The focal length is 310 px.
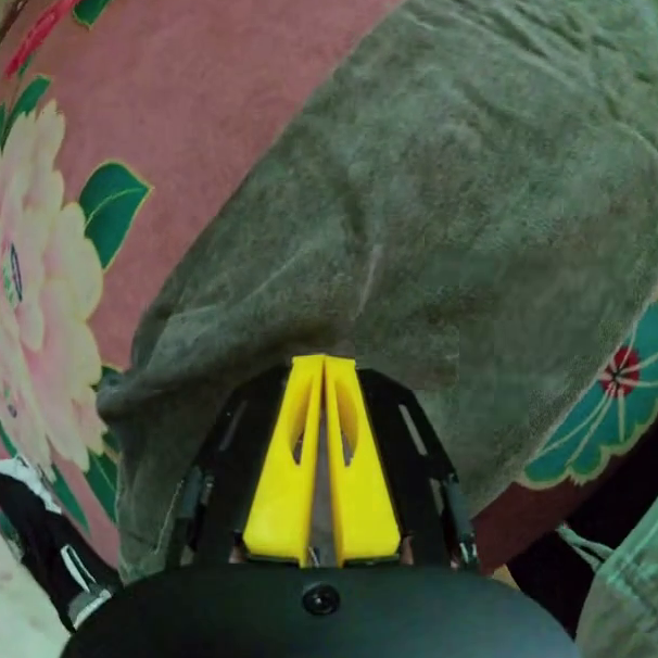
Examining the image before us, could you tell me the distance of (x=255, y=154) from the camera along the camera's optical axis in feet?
0.89

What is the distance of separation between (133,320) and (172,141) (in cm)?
22.3

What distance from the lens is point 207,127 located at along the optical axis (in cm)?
27.8

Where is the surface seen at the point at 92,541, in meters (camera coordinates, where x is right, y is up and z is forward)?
(-0.644, -0.550, 0.537)

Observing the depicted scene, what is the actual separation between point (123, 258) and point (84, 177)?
174mm

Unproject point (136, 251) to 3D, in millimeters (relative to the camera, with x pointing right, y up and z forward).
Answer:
(-234, 101, 327)

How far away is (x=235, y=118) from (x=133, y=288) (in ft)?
0.76

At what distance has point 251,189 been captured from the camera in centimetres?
26.6

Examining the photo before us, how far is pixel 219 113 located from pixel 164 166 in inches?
3.47

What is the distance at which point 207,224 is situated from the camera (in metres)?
0.29

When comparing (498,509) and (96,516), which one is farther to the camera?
(96,516)

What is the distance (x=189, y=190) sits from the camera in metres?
0.29

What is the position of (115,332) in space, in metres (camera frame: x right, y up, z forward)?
(-0.290, 0.002, 0.357)

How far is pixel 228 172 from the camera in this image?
28.0cm

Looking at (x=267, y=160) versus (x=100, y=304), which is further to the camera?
(x=100, y=304)

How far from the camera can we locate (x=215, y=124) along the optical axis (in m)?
0.28

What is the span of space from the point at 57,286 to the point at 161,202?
0.28 m

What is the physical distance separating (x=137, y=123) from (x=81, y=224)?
16.8 centimetres

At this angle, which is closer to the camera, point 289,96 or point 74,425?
point 289,96

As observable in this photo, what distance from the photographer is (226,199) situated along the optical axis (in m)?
0.28

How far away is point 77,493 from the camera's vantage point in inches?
19.60
